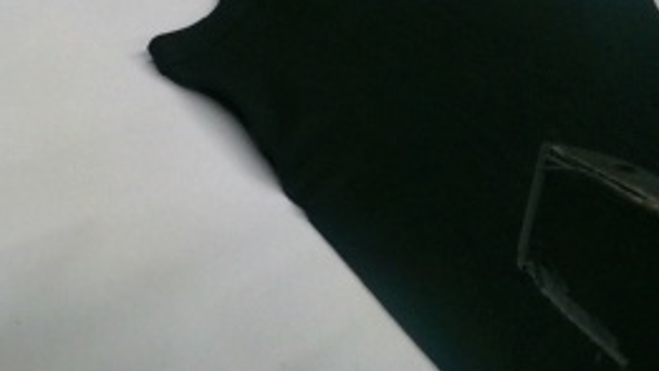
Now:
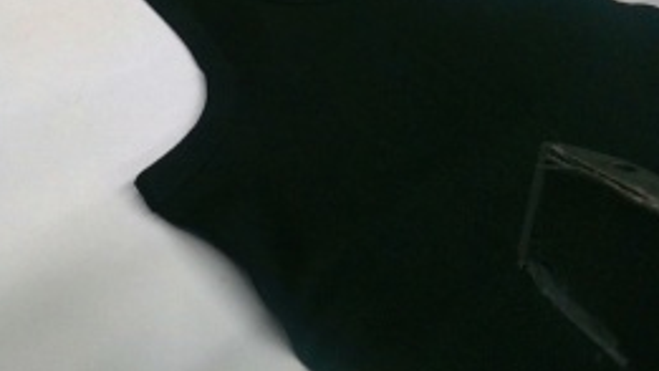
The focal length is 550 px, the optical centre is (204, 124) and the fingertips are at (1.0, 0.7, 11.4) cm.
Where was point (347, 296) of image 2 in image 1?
[335, 153]
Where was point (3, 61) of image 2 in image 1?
out of view
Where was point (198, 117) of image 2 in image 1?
[210, 12]
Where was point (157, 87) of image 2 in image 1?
out of view
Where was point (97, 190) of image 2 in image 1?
[113, 52]
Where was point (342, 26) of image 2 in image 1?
out of view
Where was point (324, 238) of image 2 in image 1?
[319, 109]
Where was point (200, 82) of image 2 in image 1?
out of view
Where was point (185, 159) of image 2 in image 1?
[196, 37]
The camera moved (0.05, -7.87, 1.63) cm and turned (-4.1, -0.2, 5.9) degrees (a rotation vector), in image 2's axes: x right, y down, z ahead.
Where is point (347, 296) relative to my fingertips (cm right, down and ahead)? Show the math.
Same point in image 1: (335, 153)
Lens distortion: small
Without the rotation = (335, 153) rotated by (4.1, 0.2, -5.9) degrees = (337, 100)
Disparity in y = 100 - 296 = -196 px
Pixels from centre = 100 - 124 = -24 px
Depth = (focal length × move down - pixels from centre × move ahead) / disparity = (550 × (-7.87) - (-24) × 1.63) / (-196) = (-4328.5 - (-39.12)) / (-196) = -4289.38 / (-196) = 21.9 cm
Right of the camera = (x - centre x) × depth / focal length = (347 - 204) × 21.9 / 550 = 5.7 cm
Down from the camera = (y - centre y) × depth / focal length = (296 - 124) × 21.9 / 550 = 6.8 cm
From the fingertips = (right, down, depth) - fingertips = (5.7, 6.8, 21.9) - (1.0, 0.7, 11.4) = (4.7, 6.1, 10.5) cm
Between the fingers? no
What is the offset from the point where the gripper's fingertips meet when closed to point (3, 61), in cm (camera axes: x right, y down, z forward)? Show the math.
Same point in image 1: out of view, so can't triangulate
Depth by eye ≈ 29.9 cm
Right of the camera = (x - centre x) × depth / focal length = (3 - 204) × 29.9 / 550 = -10.9 cm
Down from the camera = (y - centre y) × depth / focal length = (61 - 124) × 29.9 / 550 = -3.4 cm
From the fingertips = (right, down, depth) - fingertips = (-10.9, -3.4, 29.9) - (1.0, 0.7, 11.4) = (-11.9, -4.1, 18.5) cm
Between the fingers? no
